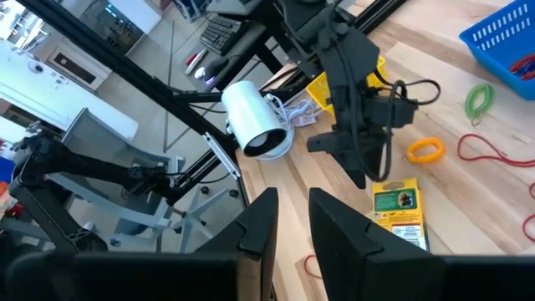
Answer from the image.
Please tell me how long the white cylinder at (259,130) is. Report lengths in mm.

~171 millimetres

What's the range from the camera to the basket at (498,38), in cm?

~44.7 centimetres

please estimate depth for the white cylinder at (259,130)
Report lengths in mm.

~566 millimetres

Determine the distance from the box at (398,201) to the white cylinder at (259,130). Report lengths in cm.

~29.0 centimetres

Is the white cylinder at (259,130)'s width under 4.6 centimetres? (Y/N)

N

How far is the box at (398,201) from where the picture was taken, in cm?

~41.6 centimetres

